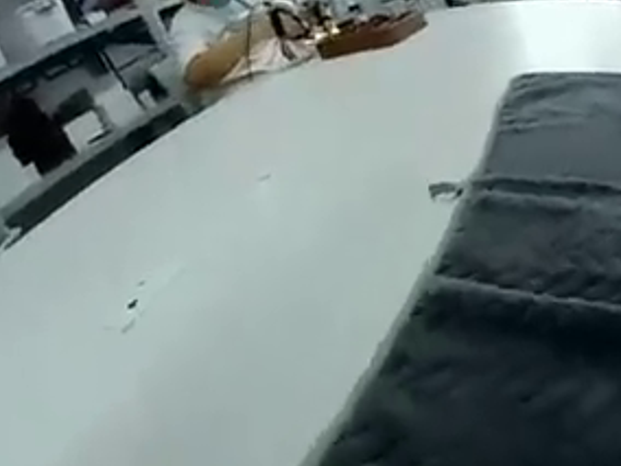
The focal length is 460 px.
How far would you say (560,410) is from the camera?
0.584ft

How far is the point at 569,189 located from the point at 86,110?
2720mm

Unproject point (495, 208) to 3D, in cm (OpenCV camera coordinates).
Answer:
(14.2, -2.4, 33.5)

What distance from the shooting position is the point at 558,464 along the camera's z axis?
156 millimetres

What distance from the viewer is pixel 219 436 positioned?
22.8 cm

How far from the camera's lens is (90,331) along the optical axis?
381 mm

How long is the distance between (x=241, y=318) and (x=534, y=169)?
279mm

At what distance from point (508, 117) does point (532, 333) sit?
1.139 feet

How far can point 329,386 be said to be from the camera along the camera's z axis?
240mm

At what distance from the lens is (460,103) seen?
1.927 ft

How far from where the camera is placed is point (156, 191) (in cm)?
70.9

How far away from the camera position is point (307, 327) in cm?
29.0

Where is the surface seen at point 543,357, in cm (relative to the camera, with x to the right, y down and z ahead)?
(12.0, 5.3, 20.6)

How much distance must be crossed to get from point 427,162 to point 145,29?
121.65 inches

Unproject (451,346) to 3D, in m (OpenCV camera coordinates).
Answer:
(0.077, 0.056, 0.235)

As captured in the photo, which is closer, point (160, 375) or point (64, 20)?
point (160, 375)

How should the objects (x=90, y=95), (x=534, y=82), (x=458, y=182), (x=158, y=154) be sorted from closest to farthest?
(x=458, y=182)
(x=534, y=82)
(x=158, y=154)
(x=90, y=95)

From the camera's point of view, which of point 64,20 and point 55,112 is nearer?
point 64,20

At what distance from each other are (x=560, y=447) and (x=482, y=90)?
0.557 m

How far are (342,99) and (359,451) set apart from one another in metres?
0.698

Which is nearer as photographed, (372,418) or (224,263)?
(372,418)

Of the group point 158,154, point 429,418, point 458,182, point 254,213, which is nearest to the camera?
point 429,418

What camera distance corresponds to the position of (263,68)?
151.0 centimetres
